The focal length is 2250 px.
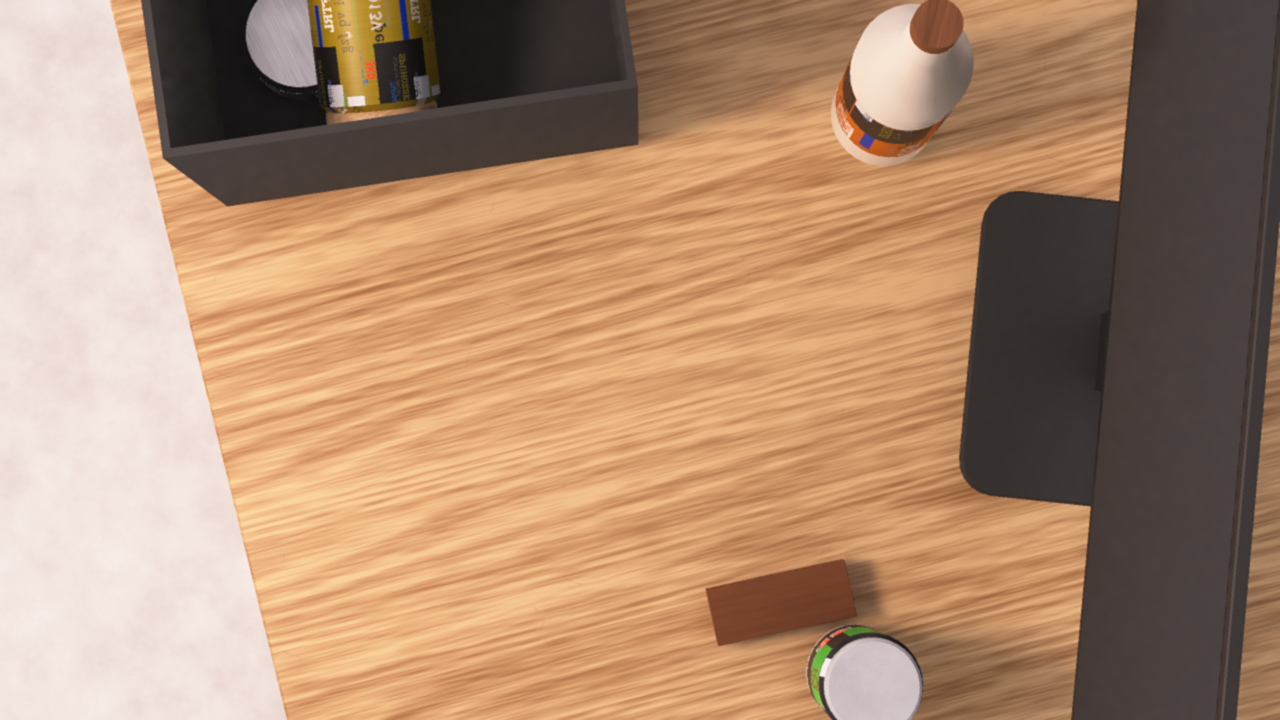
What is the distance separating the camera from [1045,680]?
1.599 metres

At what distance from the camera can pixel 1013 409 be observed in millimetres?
1602

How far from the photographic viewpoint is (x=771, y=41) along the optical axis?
1631mm

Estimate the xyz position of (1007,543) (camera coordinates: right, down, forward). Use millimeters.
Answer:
(262, 131, 1606)

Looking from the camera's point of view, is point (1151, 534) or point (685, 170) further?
point (685, 170)

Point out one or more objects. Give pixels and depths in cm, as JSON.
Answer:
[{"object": "monitor", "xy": [1145, 361], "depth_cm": 140.0}, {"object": "bottle", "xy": [902, 82], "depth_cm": 140.6}]

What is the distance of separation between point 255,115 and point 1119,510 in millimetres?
672

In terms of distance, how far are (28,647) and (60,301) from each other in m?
0.372

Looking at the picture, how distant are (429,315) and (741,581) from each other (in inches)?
11.55

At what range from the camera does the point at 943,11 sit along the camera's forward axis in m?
1.327

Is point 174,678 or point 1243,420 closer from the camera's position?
point 1243,420

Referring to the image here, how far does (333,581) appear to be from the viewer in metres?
1.604

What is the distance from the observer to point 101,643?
2.402 m

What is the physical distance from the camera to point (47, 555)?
2.409 meters

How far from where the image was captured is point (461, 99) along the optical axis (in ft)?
5.331

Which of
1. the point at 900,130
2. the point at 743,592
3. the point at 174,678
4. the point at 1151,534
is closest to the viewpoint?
the point at 1151,534

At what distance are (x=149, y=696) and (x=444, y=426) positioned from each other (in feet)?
3.047

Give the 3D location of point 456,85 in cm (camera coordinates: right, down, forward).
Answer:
(-13.3, -19.8, 162.6)
